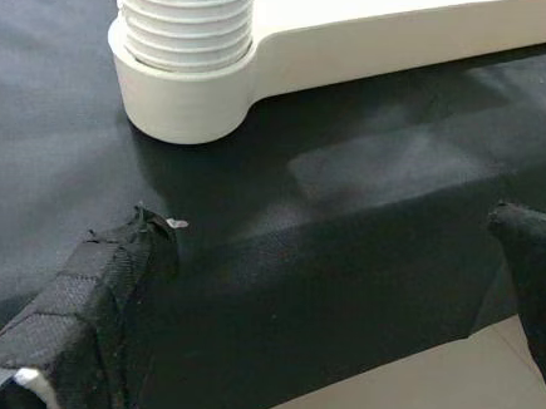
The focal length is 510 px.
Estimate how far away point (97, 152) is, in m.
0.19
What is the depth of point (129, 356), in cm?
7.8
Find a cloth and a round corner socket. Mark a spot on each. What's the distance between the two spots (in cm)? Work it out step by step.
Cloth: pixel (340, 255), depth ≈ 19.8 cm
Round corner socket: pixel (187, 108), depth ≈ 18.3 cm
Difference across the image ≈ 7.9 cm
Depth difference = 19.8 - 18.3 = 1.5 cm
Straight-line distance = √(difference across the image² + depth difference²) = √(7.9² + 1.5²) = 8.0 cm
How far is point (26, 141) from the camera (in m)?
0.19
